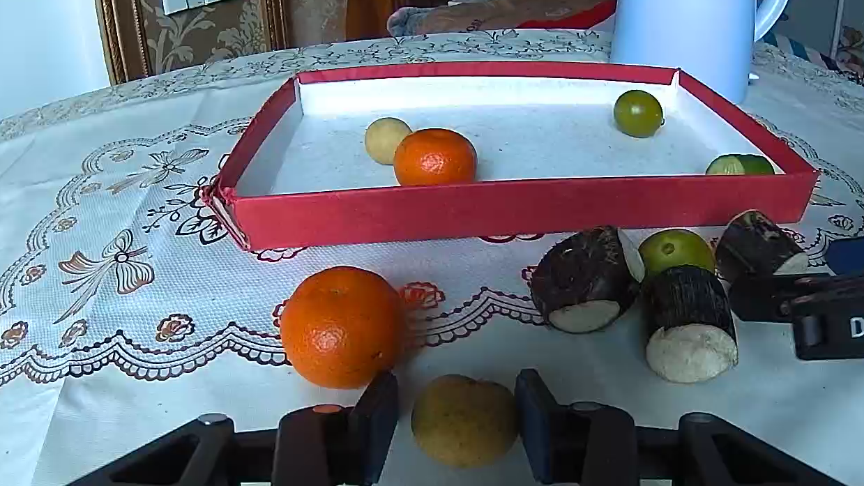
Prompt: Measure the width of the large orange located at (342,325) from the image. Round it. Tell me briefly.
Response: Roughly 4 centimeters.

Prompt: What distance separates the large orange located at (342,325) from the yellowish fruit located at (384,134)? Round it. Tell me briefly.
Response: I'd say 17 centimeters.

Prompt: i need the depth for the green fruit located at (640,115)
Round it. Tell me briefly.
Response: The green fruit located at (640,115) sits about 33 centimeters away.

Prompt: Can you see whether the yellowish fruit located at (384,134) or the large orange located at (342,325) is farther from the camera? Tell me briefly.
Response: Farther: the yellowish fruit

